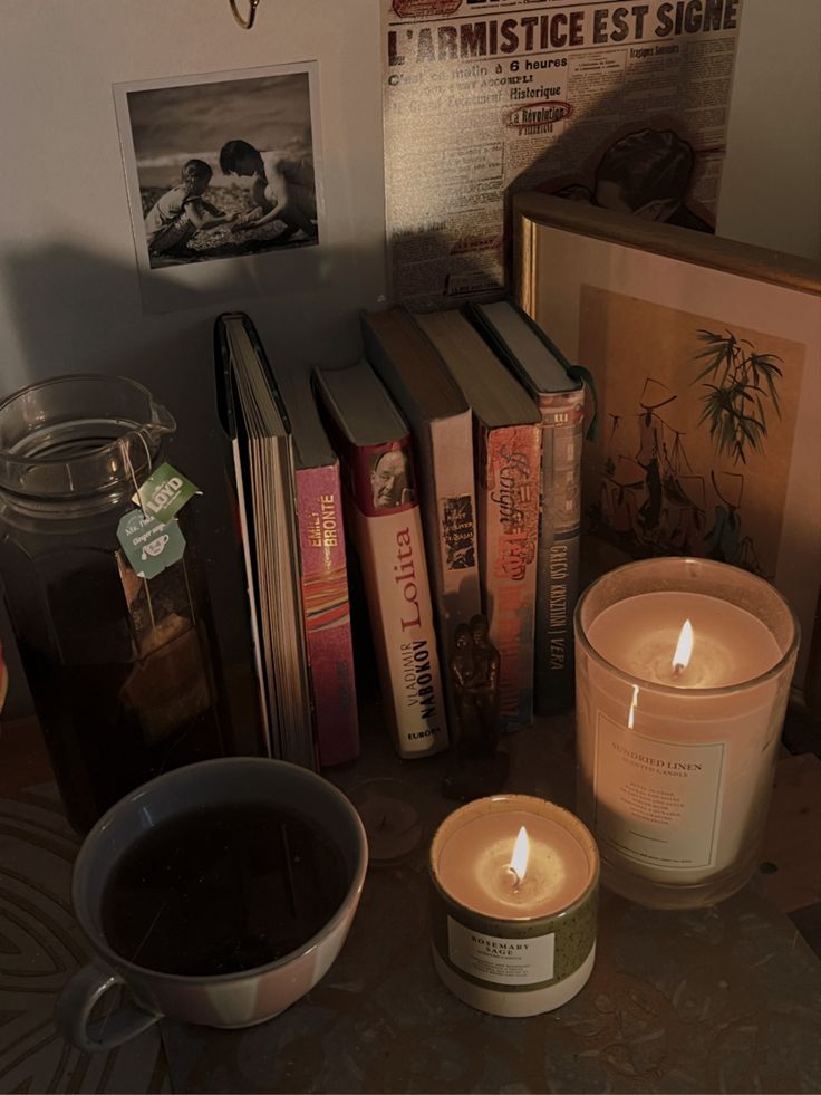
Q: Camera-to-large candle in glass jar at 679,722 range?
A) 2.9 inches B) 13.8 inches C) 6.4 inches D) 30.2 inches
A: D
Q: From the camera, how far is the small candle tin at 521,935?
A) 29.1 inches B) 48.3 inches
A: A
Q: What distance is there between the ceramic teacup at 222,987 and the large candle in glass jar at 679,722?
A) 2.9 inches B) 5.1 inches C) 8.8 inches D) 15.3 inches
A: C
